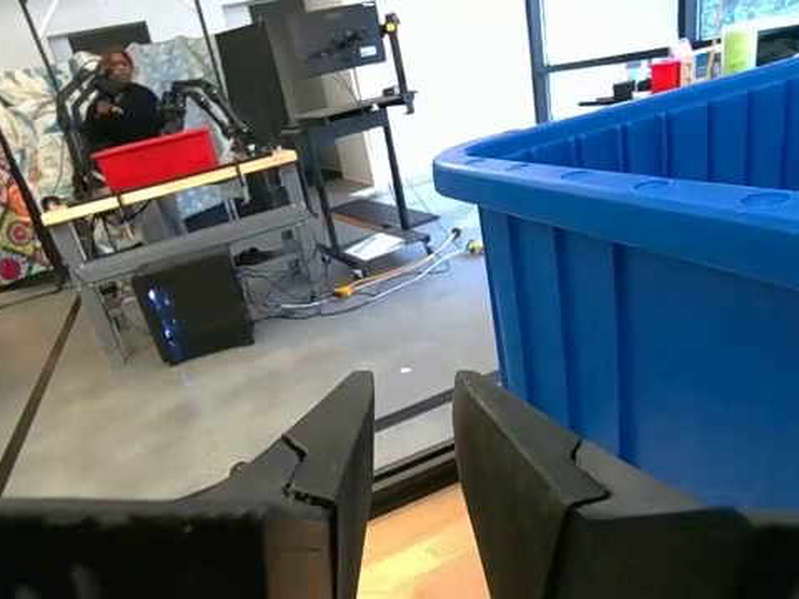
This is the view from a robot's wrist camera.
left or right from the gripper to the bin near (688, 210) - Right
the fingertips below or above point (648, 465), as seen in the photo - Above
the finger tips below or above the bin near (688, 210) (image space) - Below
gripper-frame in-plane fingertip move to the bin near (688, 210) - 6 cm right, 3 cm up
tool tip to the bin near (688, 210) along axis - 3 cm
